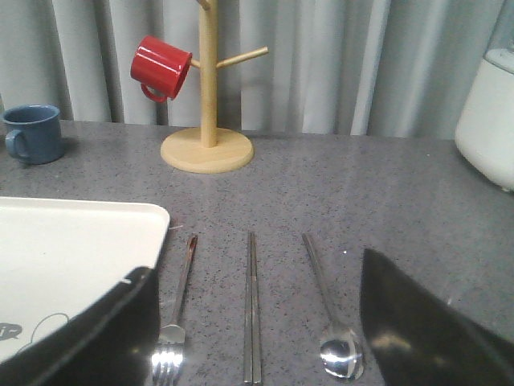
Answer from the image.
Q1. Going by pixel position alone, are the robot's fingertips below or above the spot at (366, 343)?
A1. above

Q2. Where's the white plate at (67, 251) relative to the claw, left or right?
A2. left

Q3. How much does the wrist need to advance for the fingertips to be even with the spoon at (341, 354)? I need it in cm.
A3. 16.7

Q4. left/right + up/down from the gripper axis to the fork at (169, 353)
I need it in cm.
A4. left 7.4, down 17.4

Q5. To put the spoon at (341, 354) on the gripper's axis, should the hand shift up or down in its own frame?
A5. down

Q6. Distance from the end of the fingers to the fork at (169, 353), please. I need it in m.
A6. 0.247

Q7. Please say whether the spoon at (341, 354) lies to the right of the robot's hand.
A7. yep

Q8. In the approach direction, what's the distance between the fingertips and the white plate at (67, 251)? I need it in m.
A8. 0.268

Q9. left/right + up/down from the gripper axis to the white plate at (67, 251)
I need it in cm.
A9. left 20.2, down 14.3

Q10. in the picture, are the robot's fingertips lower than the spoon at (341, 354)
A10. nope

